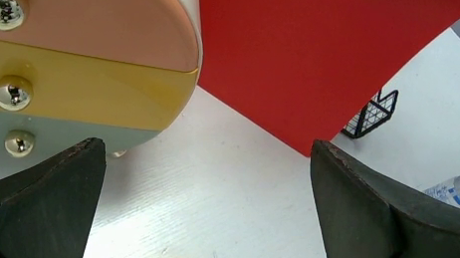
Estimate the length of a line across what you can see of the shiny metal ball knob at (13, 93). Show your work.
Actual size ≈ 2.2 cm
Edge pixels: (13, 76), (13, 111)
Size in the image = 111 - 76 = 35 px
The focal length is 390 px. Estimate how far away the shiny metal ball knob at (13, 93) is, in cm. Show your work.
Distance from the camera = focal length × actual size / size in the image = 390 × 2.2 / 35 = 24.5 cm
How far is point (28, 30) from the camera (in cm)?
21.3
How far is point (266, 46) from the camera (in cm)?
40.3
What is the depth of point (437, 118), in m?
0.600
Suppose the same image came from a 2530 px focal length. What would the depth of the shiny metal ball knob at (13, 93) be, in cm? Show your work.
Distance from the camera = focal length × actual size / size in the image = 2530 × 2.2 / 35 = 159.0 cm
